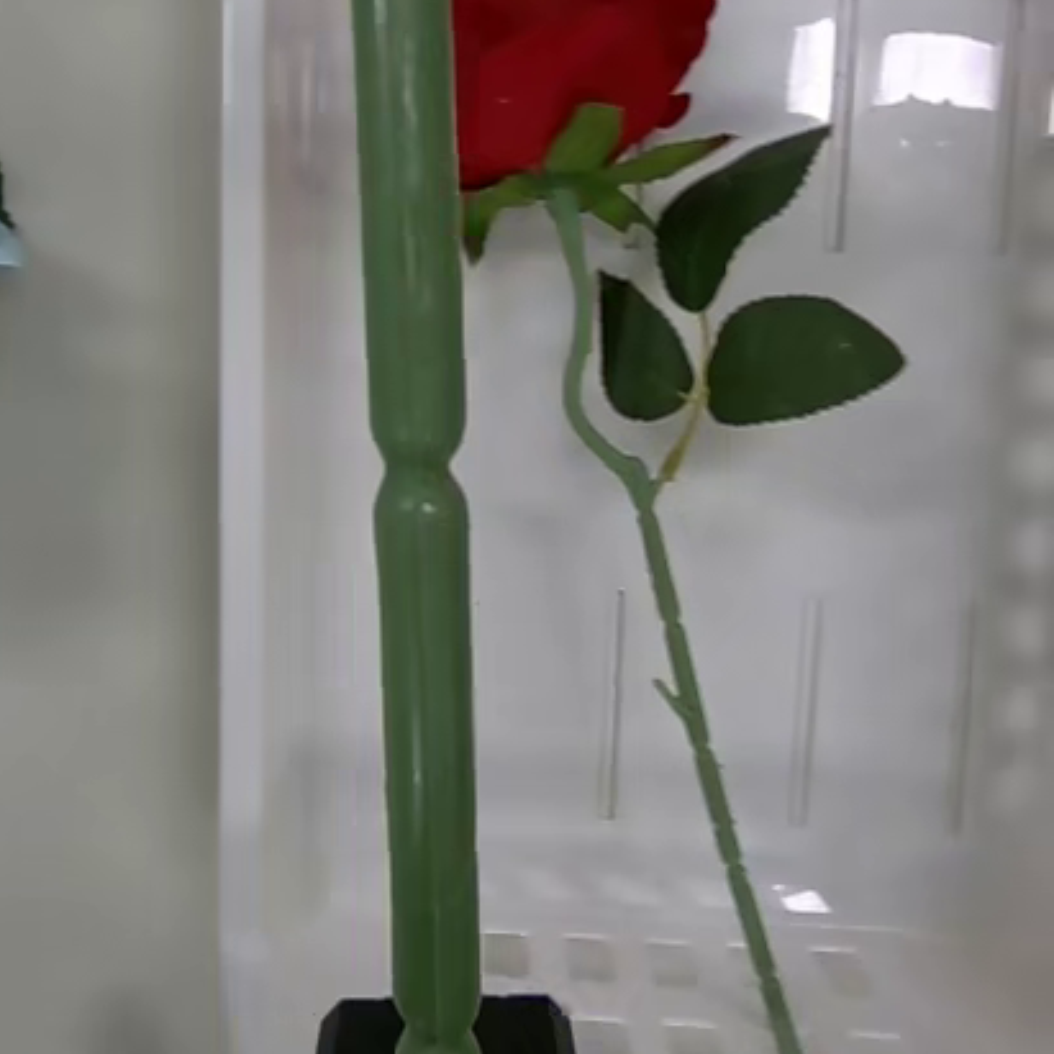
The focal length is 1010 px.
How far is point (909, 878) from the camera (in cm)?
31.1
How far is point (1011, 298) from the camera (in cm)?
29.2
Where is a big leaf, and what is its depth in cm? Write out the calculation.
Position in the image: (783, 355)
Endpoints: (708, 368), (894, 343)
Size in the image = √((894 − 708)² + (368 − 343)²) = 188 px
Real size ≈ 4.5 cm
Depth = focal length × real size ÷ size in the image = 1010 × 4.5 ÷ 188 = 24.2 cm
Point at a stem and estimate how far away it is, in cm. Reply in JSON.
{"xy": [688, 703], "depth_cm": 31.3}
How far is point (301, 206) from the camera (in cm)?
30.1
